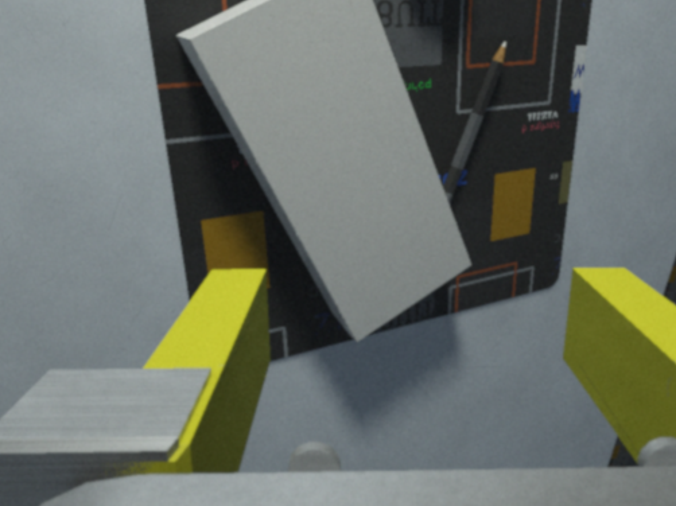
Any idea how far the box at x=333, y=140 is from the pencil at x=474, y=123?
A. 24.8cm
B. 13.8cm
B.
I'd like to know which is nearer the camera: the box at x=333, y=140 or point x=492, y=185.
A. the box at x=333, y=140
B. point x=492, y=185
A.
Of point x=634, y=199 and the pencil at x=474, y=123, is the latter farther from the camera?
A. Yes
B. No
B.
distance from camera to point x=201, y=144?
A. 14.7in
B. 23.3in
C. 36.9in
A.
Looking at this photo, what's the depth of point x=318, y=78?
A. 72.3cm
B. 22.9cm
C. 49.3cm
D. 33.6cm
D.
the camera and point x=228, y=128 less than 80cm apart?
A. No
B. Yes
B.
